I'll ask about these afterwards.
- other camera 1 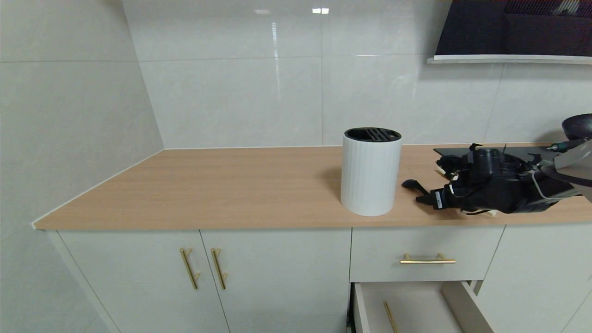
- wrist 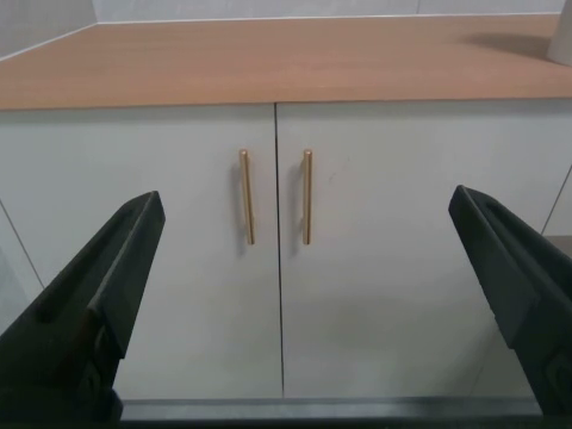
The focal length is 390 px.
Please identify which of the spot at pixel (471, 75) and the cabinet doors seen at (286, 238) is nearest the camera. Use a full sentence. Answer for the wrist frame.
Of the spot at pixel (471, 75) and the cabinet doors seen at (286, 238), the camera is closer to the spot at pixel (471, 75).
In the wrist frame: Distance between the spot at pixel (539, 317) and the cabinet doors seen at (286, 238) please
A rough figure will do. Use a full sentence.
Measured point to point, the spot at pixel (539, 317) and the cabinet doors seen at (286, 238) are 51 cm apart.
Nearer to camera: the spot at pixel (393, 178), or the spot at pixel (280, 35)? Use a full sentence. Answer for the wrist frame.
Between the spot at pixel (393, 178) and the spot at pixel (280, 35), the one closer to the camera is the spot at pixel (393, 178).
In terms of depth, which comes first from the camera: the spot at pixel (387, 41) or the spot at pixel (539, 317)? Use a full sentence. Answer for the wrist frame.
Of the spot at pixel (387, 41) and the spot at pixel (539, 317), the one in front from the camera's view is the spot at pixel (539, 317).
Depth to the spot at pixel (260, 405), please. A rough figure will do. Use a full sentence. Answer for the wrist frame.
Relative to the camera, the spot at pixel (260, 405) sits at a depth of 91 cm.
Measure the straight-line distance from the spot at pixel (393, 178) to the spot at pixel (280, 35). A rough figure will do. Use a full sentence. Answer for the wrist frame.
A string stretched from the spot at pixel (393, 178) to the spot at pixel (280, 35) would measure 41 cm.
